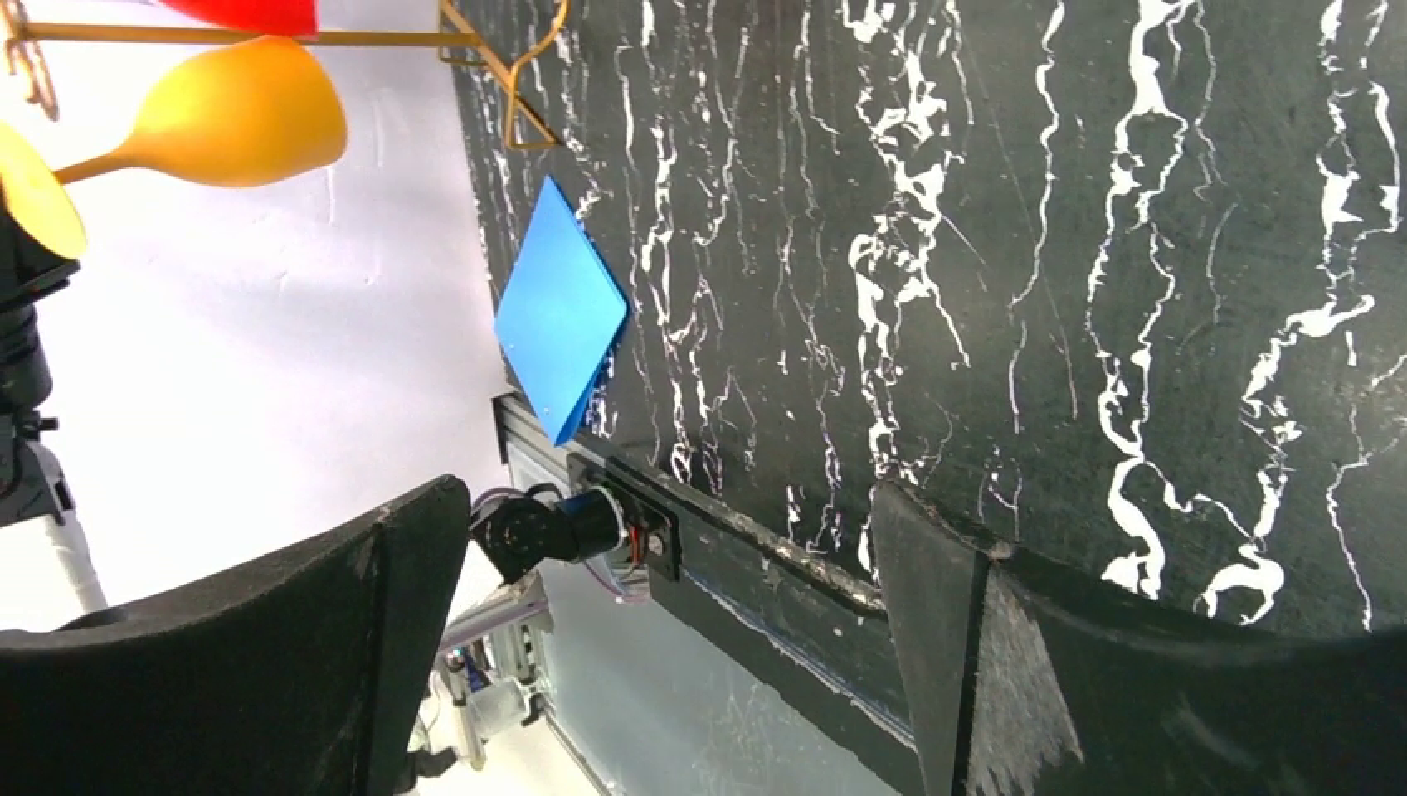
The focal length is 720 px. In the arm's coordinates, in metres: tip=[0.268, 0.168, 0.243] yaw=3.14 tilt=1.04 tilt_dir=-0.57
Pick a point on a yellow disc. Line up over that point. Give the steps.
Yellow disc: pixel (37, 198)
Going straight down, the gripper lands at: (1167, 317)
Offset right in the image: about -0.400 m
Offset up in the image: about 0.032 m
Image right, in the arm's axes = (cos(yaw), sin(yaw)) = (cos(3.14), sin(3.14)) = (-1.000, 0.002)
Image up, in the arm's axes = (-sin(yaw), cos(yaw)) = (-0.002, -1.000)
Move = offset right * image right + offset up * image up = -0.400 * (-1.000, 0.002) + 0.032 * (-0.002, -1.000) = (0.400, -0.033) m
New position = tip + move = (0.268, 0.168) + (0.400, -0.033) = (0.668, 0.135) m
Length of the move = sqrt(0.400^2 + (-0.033)^2) = 0.401 m
Lined up already (within 0.02 m)? 0.401 >= 0.02, so no
